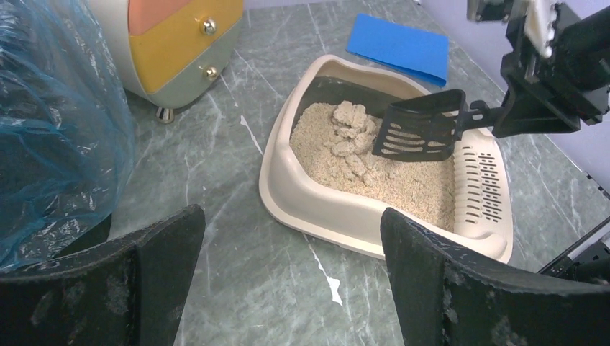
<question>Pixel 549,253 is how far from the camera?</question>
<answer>50.8 centimeters</answer>
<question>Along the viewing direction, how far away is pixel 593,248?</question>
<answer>52.4 centimeters</answer>
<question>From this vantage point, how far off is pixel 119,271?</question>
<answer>8.1 centimeters</answer>
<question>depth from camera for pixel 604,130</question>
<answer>62.2 centimeters</answer>
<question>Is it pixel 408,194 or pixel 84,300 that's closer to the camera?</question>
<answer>pixel 84,300</answer>
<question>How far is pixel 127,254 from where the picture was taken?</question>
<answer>8.6 centimeters</answer>
